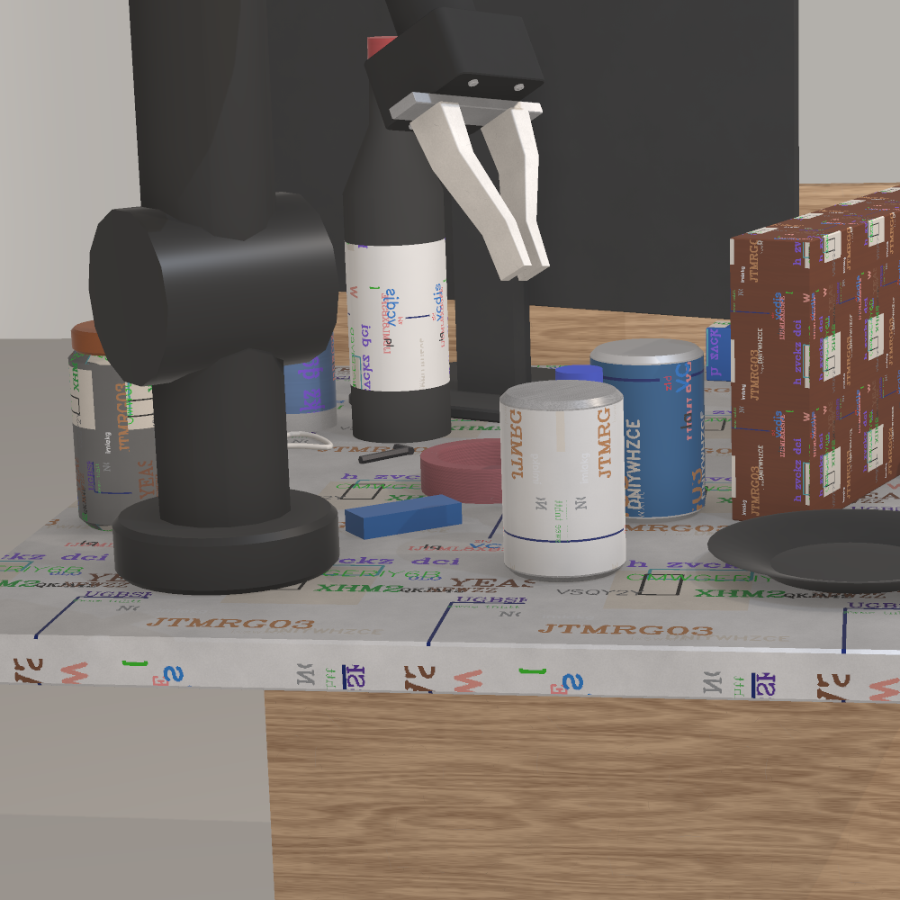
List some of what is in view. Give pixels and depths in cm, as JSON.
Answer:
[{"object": "hex key", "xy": [387, 454], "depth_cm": 180.2}, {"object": "can", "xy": [660, 425], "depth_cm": 157.7}]

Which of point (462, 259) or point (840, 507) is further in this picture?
point (462, 259)

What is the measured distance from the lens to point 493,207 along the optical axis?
3.931 ft

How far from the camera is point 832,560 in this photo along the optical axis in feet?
4.846

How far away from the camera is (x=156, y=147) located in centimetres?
143.7

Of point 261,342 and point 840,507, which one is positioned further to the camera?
point 840,507

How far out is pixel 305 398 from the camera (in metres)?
1.900

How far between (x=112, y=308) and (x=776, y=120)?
1.920ft

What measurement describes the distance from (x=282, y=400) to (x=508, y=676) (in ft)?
0.821

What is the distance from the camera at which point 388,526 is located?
1584 millimetres

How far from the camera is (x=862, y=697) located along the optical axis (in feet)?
4.328

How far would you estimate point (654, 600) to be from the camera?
4.656 ft

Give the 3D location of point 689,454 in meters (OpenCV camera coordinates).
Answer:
(0.155, 0.003, 1.590)

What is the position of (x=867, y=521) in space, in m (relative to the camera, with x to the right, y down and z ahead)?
(0.260, 0.045, 1.532)

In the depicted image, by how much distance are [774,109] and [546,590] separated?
534 millimetres

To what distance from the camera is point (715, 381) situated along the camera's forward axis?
205.2cm

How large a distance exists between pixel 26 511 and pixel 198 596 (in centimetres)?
320.7

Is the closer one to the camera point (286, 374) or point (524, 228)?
point (524, 228)
